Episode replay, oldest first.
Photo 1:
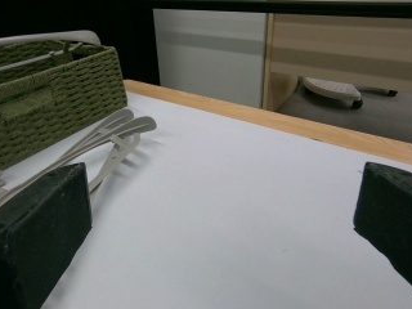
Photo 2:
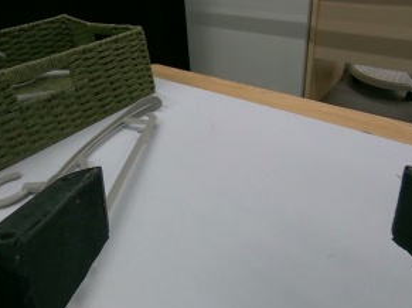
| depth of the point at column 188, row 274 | 11 inches |
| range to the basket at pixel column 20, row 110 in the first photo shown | 17 inches |
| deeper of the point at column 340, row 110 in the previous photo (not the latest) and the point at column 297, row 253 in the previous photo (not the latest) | the point at column 340, row 110 in the previous photo (not the latest) |
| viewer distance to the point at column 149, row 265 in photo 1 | 11 inches |
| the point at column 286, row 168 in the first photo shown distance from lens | 15 inches |
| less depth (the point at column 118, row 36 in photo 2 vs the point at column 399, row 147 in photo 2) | the point at column 399, row 147 in photo 2 |
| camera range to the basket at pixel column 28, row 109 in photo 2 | 17 inches |
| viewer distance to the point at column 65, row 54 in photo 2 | 18 inches |
